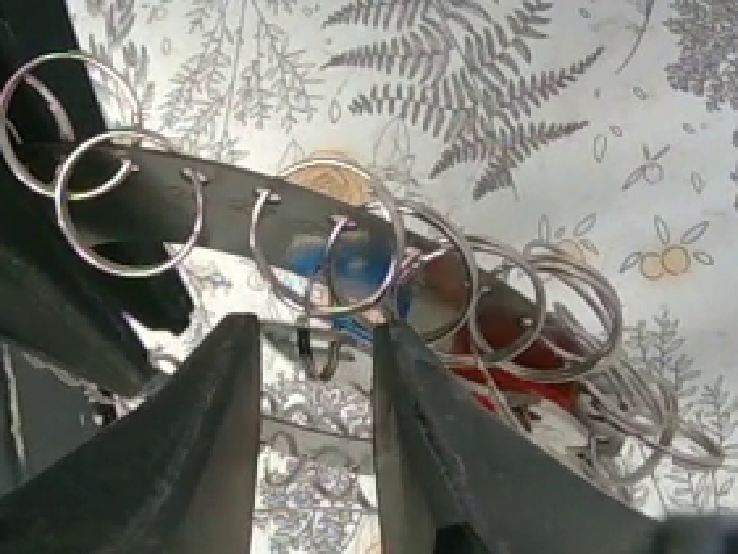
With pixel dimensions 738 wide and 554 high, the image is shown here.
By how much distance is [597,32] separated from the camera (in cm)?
37.5

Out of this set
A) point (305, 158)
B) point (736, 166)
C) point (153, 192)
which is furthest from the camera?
point (305, 158)

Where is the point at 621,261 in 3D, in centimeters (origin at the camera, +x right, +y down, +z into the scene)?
(8.7, -0.6, 36.2)

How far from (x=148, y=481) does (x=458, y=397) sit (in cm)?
3.7

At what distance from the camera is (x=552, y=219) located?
1.223 ft

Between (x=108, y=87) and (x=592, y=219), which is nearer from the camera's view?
(x=592, y=219)

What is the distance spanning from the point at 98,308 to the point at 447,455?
0.096m

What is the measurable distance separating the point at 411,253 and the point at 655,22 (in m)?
0.256

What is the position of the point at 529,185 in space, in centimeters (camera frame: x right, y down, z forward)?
(5.8, -3.4, 37.8)

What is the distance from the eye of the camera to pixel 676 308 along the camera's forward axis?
354mm

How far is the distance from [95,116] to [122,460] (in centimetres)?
8.9

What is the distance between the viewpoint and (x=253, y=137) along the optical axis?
423 millimetres

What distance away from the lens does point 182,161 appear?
150 millimetres

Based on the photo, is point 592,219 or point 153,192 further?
point 592,219

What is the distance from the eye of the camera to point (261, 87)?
42.4 cm

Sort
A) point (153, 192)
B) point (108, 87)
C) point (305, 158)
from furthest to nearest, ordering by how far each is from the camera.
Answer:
point (108, 87)
point (305, 158)
point (153, 192)

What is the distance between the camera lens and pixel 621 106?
1.210 feet

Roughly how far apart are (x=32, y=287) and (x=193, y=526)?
3.87 inches

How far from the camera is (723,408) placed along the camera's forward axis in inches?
13.58

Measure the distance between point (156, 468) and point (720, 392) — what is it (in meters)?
0.290

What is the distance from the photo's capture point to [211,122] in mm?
431

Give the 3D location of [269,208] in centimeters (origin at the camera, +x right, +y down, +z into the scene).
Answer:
(-1.5, -1.0, 15.0)

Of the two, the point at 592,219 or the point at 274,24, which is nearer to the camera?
the point at 592,219
